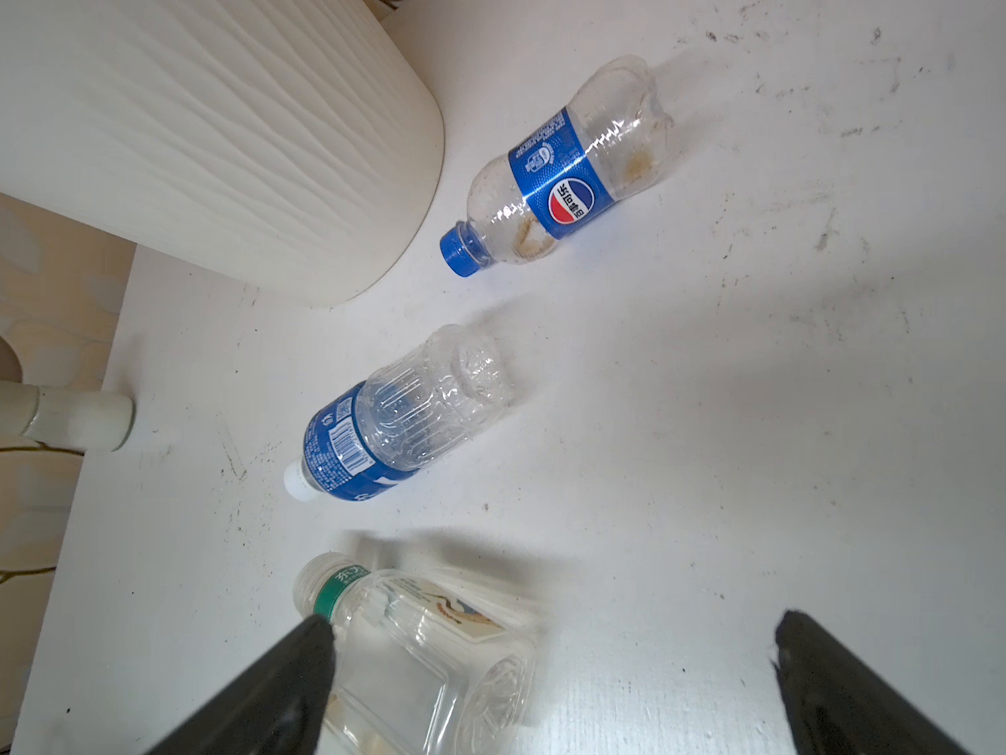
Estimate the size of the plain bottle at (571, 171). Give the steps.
Actual size ≈ 15.0 cm
Endpoints: (455, 271), (657, 99)
Apparent size = √((657 - 455)² + (271 - 99)²) = 265 px
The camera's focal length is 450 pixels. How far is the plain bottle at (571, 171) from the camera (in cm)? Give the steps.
Distance from the camera = focal length · actual size / apparent size = 450 · 15.0 / 265 = 25.5 cm
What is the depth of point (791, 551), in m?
0.201
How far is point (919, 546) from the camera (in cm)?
18.2
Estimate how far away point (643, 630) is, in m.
0.221
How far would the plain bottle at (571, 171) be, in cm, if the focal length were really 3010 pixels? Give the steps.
Distance from the camera = focal length · actual size / apparent size = 3010 · 15.0 / 265 = 170.4 cm
